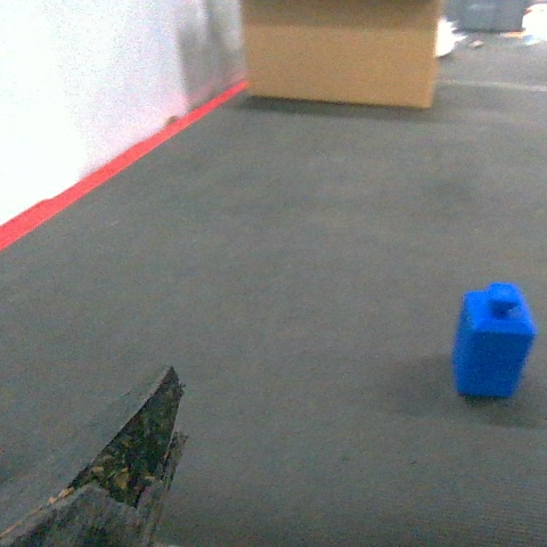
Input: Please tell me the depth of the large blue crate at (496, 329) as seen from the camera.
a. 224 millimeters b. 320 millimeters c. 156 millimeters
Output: b
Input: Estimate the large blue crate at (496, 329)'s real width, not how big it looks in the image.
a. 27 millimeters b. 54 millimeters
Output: b
